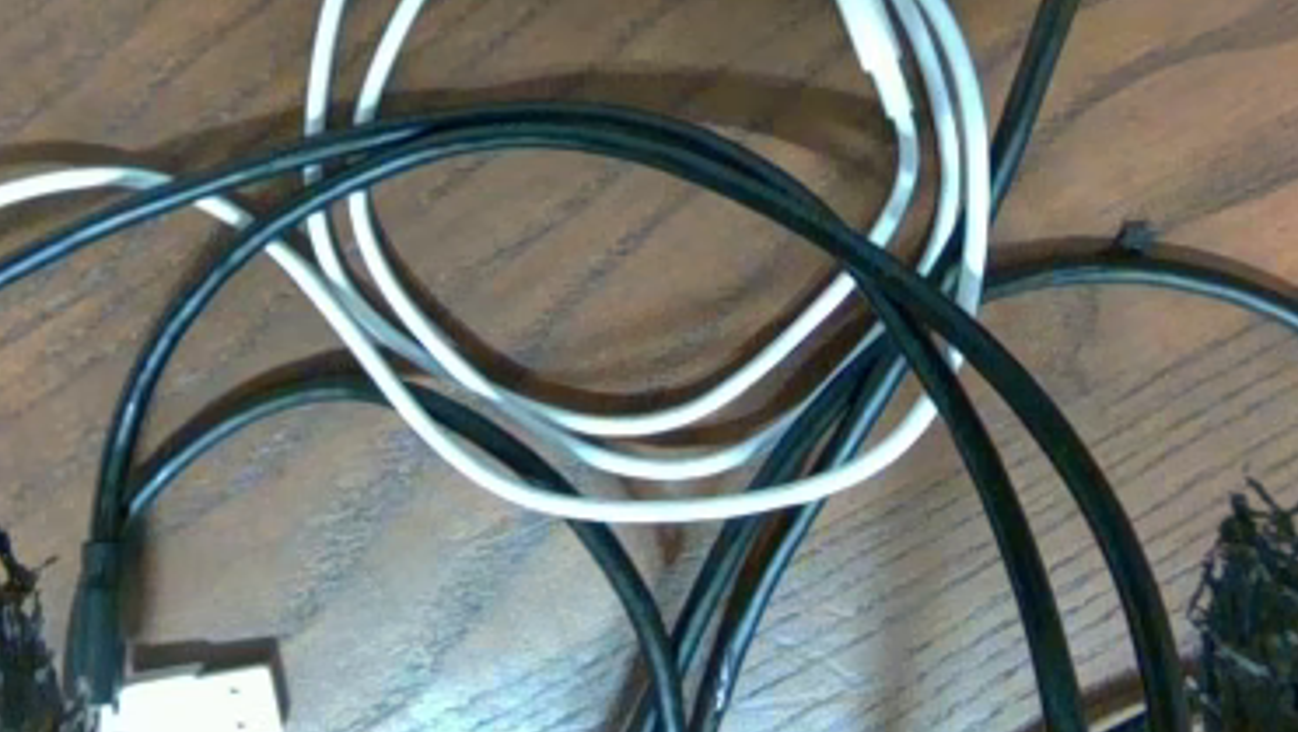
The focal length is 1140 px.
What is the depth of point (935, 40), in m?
0.18
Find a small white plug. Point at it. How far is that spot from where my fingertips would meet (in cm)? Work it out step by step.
Where the fingertips would meet: pixel (592, 682), depth ≈ 9.5 cm
Small white plug: pixel (180, 709), depth ≈ 19.3 cm
Ahead = object depth - fingertip depth = 19.3 - 9.5 = 9.8 cm
Right of the fingertips ≈ -7.0 cm
Down from the fingertips ≈ 4.1 cm
Distance = sqrt(ahead^2 + right^2 + down^2) = sqrt(9.8^2 + (-7.0)^2 + 4.1^2) = 12.7 cm
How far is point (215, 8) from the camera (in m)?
0.19
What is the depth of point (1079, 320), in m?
0.18
